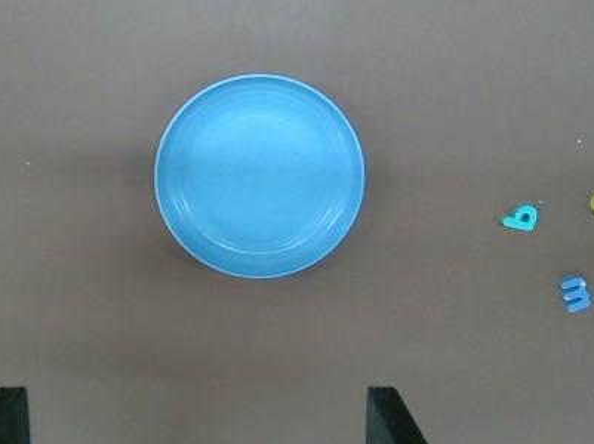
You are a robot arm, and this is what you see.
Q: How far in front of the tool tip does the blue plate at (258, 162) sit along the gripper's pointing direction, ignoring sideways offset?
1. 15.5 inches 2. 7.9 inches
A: 1
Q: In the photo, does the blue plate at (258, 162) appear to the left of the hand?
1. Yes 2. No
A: 2
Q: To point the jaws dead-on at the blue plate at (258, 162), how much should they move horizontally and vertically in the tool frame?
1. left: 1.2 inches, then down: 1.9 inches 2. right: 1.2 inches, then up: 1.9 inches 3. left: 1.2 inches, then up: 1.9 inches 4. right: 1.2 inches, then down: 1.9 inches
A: 2
